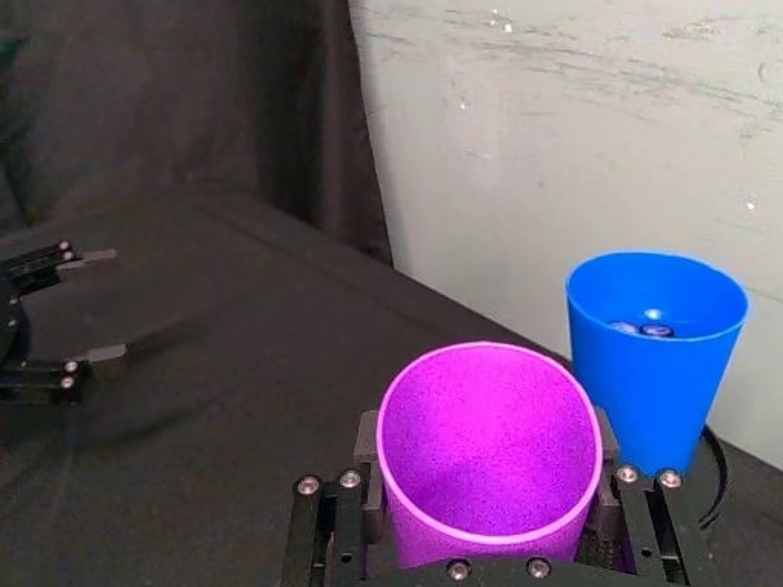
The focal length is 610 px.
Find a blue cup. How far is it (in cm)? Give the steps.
Location: (653, 383)
Edges: (571, 328), (719, 384)
Size in pixels = sqrt((719 - 571)^2 + (384 - 328)^2) = 158 px
Physical size ≈ 5.3 cm
Depth = focal length * physical size / size in pixels = 610 * 5.3 / 158 = 20.5 cm
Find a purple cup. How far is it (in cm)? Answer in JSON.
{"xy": [486, 434], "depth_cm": 16.9}
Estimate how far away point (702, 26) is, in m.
0.563
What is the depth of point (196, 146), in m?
0.836
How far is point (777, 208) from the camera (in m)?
0.568
